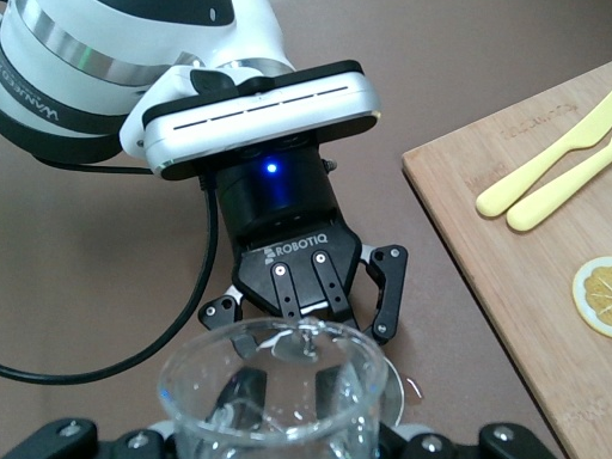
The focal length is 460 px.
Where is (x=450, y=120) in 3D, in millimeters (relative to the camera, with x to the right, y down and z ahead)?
(135, -102, 425)

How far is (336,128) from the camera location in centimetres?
24.0

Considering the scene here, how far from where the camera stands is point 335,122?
23.2 centimetres

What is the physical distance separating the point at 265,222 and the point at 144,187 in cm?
28.4

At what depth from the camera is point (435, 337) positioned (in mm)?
344

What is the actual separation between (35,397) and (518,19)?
57.9cm

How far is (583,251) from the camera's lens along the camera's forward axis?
1.063ft

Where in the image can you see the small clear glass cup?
(270, 421)

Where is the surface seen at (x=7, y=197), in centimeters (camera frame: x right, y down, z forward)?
(-33.2, -3.5, 53.0)

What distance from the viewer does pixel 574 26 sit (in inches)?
17.18

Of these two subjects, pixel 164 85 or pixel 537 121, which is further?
pixel 537 121

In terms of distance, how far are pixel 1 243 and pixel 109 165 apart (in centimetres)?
13.7

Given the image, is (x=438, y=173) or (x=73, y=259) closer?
(x=438, y=173)

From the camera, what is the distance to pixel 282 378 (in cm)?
16.2

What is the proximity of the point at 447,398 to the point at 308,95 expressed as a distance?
0.23m

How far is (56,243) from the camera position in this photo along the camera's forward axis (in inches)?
18.97

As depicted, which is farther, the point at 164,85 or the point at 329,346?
the point at 164,85

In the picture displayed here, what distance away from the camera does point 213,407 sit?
0.14m
